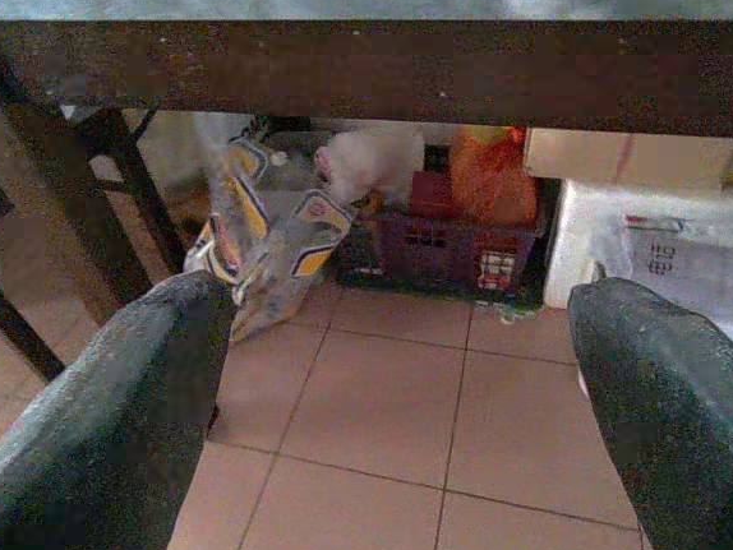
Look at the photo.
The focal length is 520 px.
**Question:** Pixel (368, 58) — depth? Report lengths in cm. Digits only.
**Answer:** 34.6

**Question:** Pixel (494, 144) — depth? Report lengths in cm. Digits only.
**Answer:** 91.5

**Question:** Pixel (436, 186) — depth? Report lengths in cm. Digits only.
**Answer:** 99.5

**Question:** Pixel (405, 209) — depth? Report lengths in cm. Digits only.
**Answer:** 102.2

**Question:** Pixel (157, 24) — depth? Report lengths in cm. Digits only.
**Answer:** 37.5

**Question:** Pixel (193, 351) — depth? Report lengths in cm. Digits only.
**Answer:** 8.1

